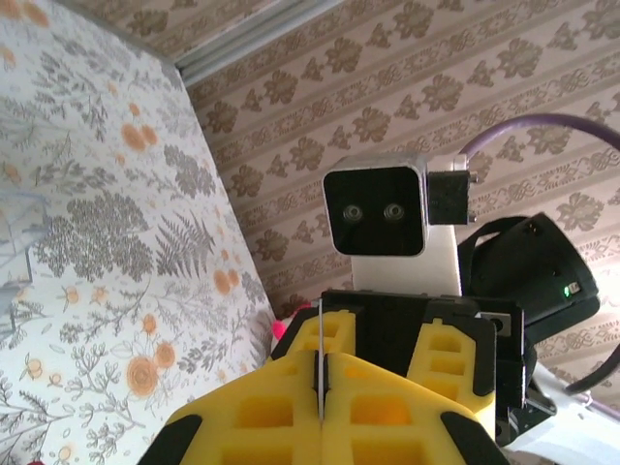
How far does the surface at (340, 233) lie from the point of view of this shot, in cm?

17.1 cm

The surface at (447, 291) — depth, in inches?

6.7 in

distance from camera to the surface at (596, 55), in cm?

60.7 cm

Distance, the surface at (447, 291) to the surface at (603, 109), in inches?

25.4 in

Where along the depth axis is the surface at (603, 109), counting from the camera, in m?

0.610 m

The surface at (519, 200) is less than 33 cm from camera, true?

no

